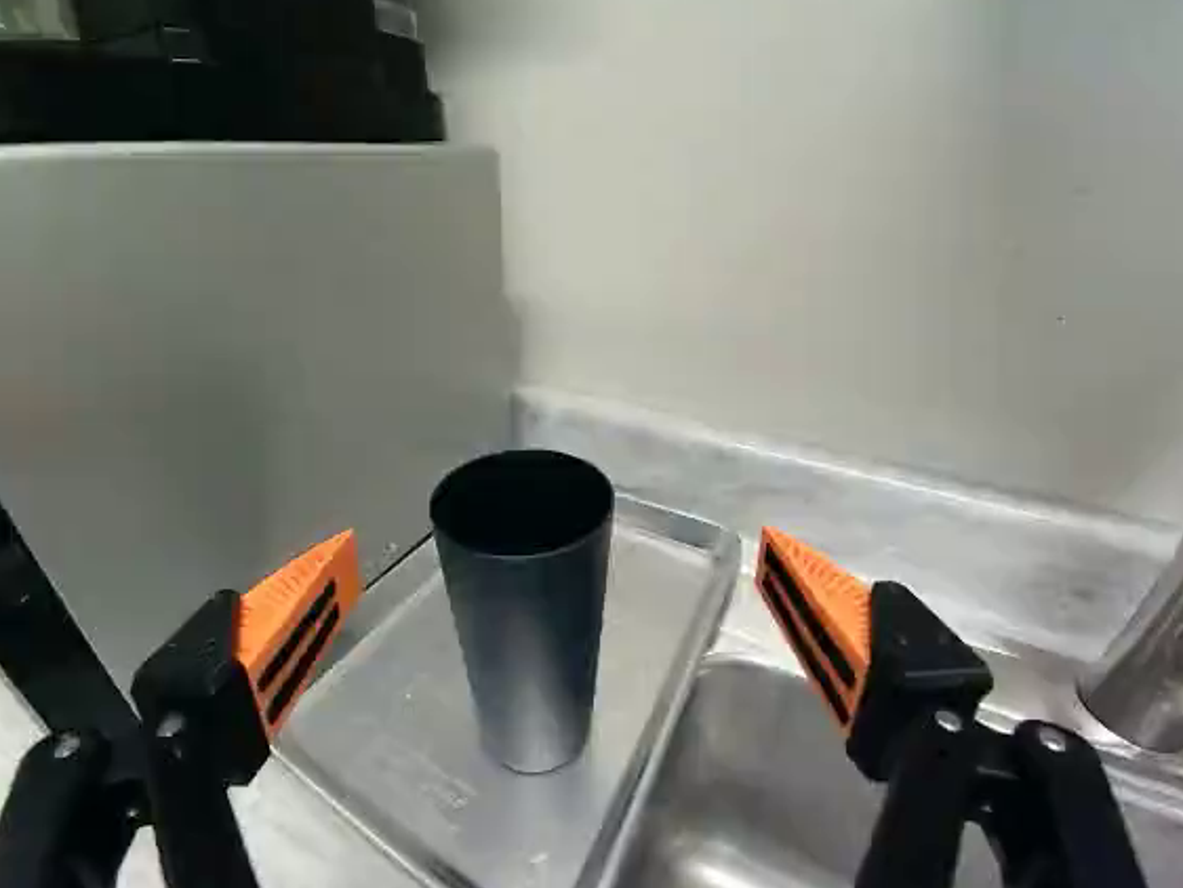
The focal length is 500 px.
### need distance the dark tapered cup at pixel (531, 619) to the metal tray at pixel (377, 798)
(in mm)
156

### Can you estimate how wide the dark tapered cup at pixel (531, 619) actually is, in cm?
7.3

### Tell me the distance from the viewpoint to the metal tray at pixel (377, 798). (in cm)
27.5

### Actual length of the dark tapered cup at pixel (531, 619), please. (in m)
0.182

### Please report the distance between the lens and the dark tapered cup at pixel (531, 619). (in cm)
22.3

